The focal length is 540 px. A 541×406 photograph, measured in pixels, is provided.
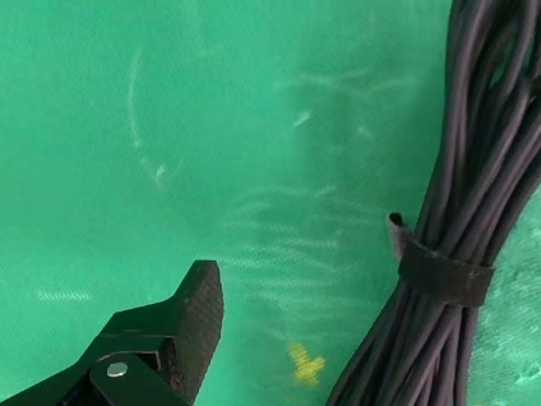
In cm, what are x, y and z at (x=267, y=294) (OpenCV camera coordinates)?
(0.0, 3.3, 20.0)

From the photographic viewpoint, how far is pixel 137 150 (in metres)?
0.194

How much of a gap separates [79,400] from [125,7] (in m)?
0.117

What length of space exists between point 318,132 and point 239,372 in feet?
0.333

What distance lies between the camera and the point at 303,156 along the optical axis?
0.584 ft

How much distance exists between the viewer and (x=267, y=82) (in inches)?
6.80

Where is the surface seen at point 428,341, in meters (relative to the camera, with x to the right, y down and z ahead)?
(0.046, 0.041, 0.153)

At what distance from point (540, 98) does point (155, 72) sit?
116 mm

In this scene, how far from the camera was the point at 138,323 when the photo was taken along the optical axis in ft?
0.421

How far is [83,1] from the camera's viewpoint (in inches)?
7.11

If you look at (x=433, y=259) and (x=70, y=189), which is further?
(x=70, y=189)

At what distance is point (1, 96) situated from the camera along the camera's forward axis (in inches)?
7.92

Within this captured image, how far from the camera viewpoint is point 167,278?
8.23 inches

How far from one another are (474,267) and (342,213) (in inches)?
1.99

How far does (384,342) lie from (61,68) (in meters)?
0.134

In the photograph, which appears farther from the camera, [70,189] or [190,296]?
[70,189]

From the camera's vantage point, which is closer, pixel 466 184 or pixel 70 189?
pixel 466 184

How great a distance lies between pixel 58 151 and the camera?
0.203 metres

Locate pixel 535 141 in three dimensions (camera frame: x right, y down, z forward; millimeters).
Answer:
(68, -16, 132)

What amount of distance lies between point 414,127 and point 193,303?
83mm

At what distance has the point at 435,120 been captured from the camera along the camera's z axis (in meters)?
0.161
